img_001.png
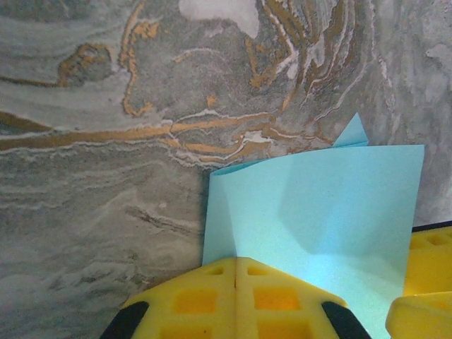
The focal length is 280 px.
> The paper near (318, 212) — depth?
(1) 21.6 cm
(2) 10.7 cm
2
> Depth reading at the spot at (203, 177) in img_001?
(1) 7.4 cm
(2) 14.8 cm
1
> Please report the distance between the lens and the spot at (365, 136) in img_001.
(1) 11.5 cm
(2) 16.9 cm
1
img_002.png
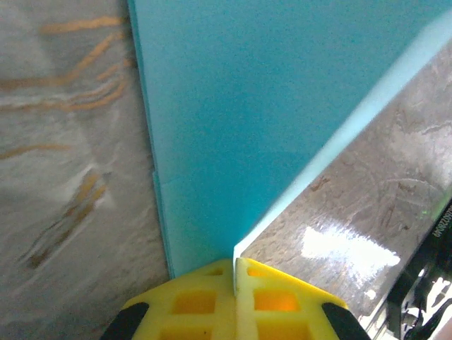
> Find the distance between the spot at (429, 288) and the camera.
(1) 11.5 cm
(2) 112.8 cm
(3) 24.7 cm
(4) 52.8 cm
3
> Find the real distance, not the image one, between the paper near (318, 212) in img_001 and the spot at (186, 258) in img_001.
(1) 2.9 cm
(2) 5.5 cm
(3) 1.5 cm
2
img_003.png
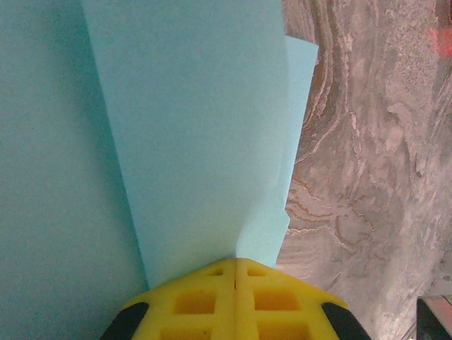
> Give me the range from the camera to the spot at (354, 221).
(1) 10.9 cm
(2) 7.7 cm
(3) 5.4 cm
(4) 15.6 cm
4
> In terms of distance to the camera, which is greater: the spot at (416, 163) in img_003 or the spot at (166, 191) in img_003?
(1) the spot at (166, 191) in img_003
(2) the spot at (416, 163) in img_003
2
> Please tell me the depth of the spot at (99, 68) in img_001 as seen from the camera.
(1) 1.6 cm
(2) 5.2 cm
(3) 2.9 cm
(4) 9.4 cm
2
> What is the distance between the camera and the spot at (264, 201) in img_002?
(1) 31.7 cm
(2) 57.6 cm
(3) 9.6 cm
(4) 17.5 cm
3
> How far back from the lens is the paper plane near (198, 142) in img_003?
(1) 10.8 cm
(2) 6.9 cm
2
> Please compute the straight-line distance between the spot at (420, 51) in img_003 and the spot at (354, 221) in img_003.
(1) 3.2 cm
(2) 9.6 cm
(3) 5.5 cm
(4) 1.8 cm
2
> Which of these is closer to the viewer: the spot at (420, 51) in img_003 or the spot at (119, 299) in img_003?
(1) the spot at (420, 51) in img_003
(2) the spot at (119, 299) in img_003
2
